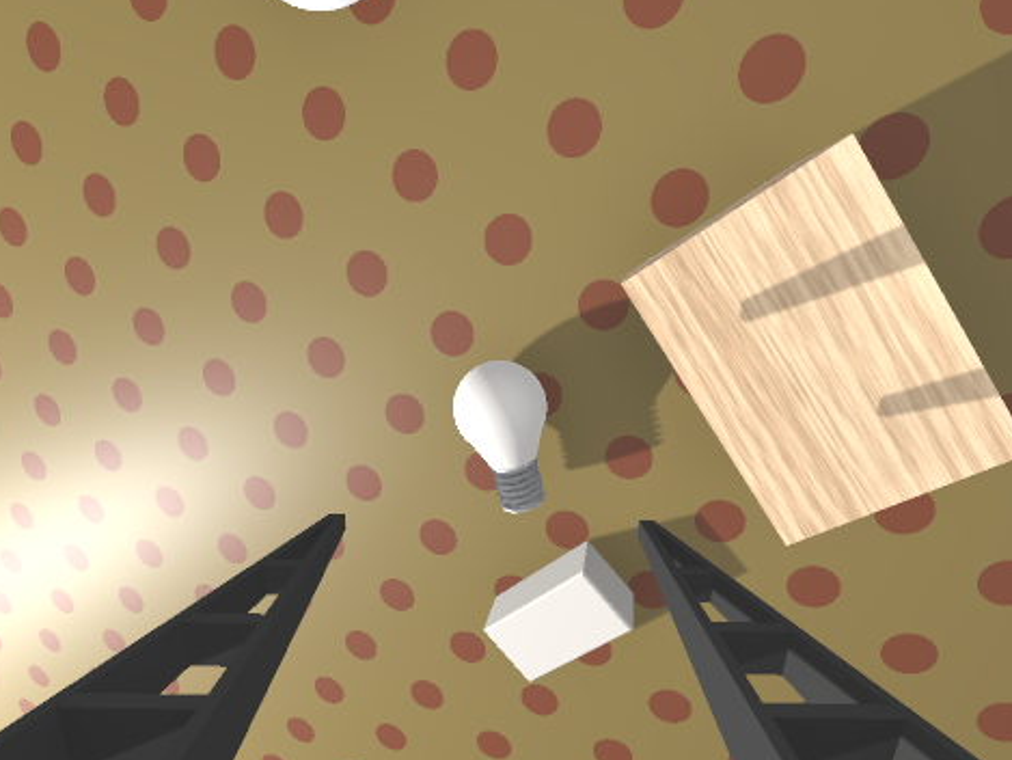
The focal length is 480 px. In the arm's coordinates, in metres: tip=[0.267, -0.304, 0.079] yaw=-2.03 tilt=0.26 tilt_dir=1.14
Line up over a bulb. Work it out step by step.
Bulb: pixel (506, 428)
Going straight down, the gripper lands at: (534, 441)
Error right in the picture ≈ -0.007 m
Error up in the picture ≈ 0.008 m
Picture right, in the arm's axes = (cos(yaw), sin(yaw)) = (cos(-2.03), sin(-2.03)) = (-0.443, -0.896)
Picture up, in the arm's axes = (-sin(yaw), cos(yaw)) = (0.896, -0.443)
Move = error right * picture right + error up * picture up = -0.007 * (-0.443, -0.896) + 0.008 * (0.896, -0.443) = (0.010, 0.003) m
Target = tip + move = (0.267, -0.304) + (0.010, 0.003) = (0.277, -0.301) m
Distance to move = sqrt(0.010^2 + 0.003^2) = 0.010 m
Lined up to begin with (within 0.02 m)? 0.010 < 0.02, so yes
